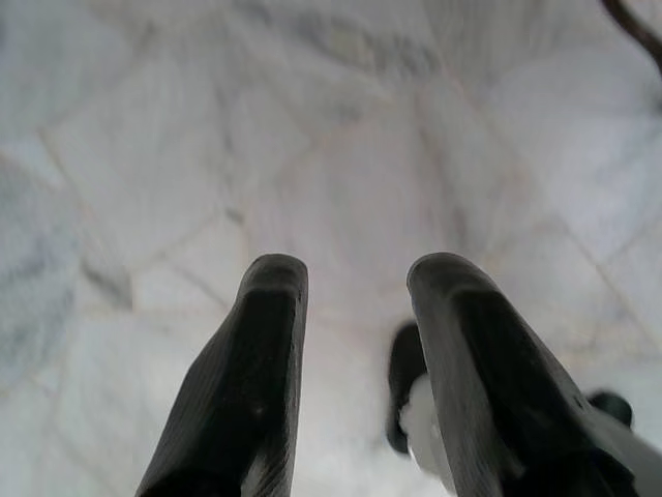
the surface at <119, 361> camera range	0.653 m
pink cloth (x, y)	Not visible
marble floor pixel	<311, 124>
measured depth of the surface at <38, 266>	0.676 m
